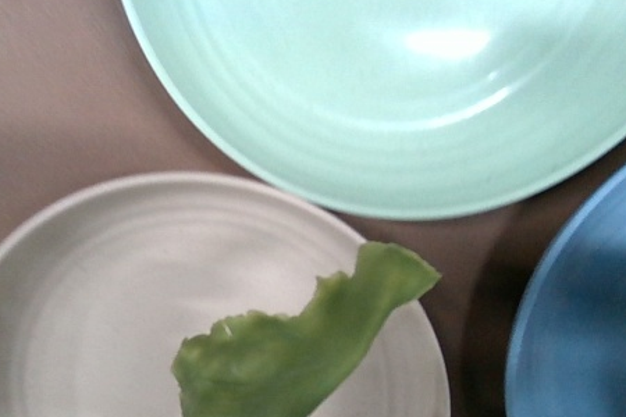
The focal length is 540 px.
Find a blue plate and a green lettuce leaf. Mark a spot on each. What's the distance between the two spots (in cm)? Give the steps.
Blue plate: at (598, 357), depth ≈ 21.3 cm
Green lettuce leaf: at (252, 375), depth ≈ 13.2 cm
Offset across the image ≈ 13.9 cm
Depth offset = 21.3 - 13.2 = 8.1 cm
Straight-line distance = sqrt(offset across the image^2 + depth offset^2) = sqrt(13.9^2 + 8.1^2) = 16.1 cm
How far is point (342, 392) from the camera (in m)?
0.23
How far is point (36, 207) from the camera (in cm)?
21.7
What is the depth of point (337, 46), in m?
0.19
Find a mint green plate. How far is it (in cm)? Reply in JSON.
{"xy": [394, 77], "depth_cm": 19.0}
